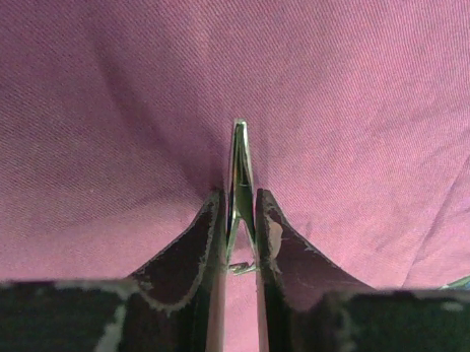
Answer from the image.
the cloth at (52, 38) lateral displacement from the fingertips	Left: 3.8 cm.
